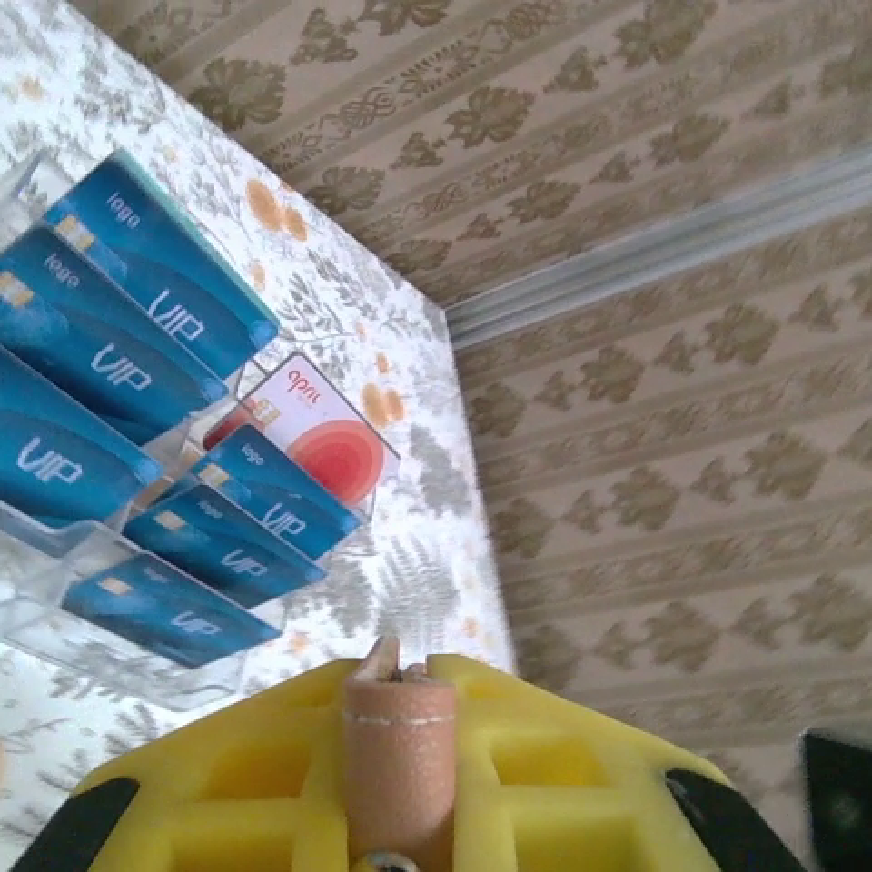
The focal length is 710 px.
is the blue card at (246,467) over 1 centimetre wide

yes

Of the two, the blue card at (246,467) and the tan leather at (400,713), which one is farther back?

the blue card

